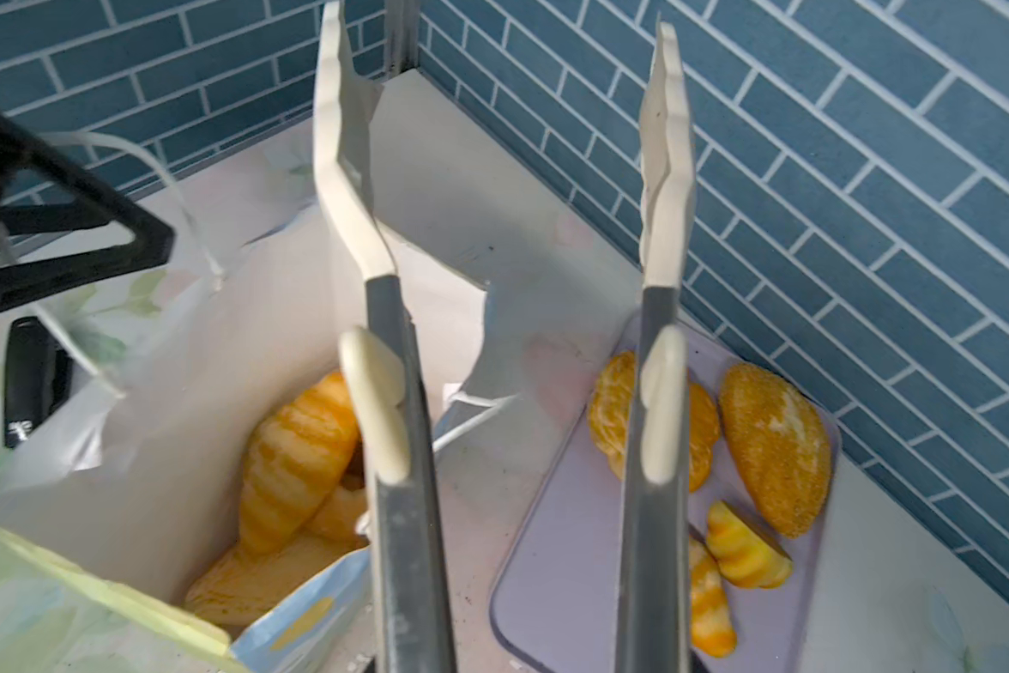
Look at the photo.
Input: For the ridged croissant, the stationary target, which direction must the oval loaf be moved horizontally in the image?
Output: Left.
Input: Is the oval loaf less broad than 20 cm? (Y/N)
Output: Y.
